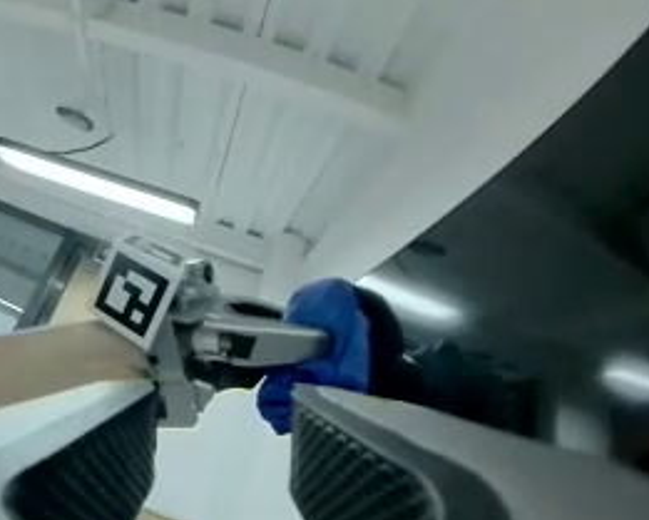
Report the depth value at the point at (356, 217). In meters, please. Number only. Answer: 1.871
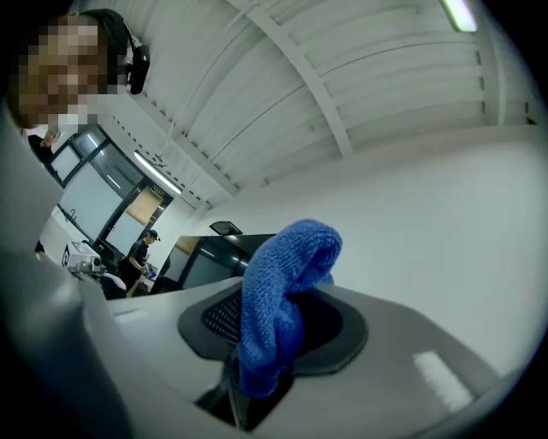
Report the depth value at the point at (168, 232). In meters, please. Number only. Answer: 2.533
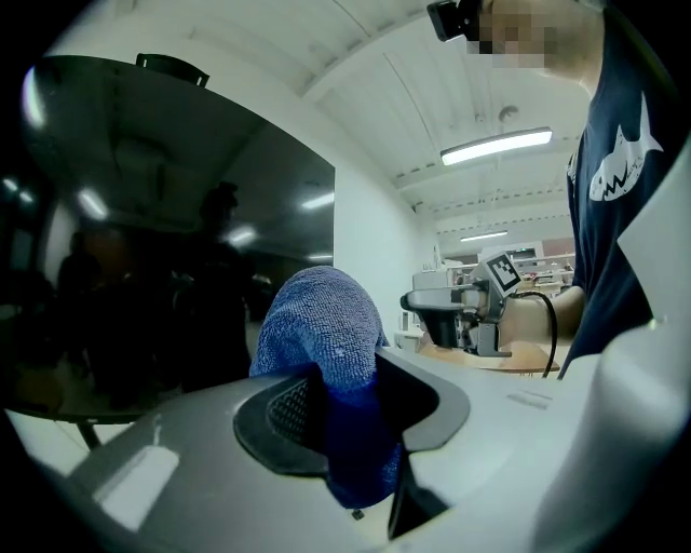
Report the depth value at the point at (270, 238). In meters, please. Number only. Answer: 0.359
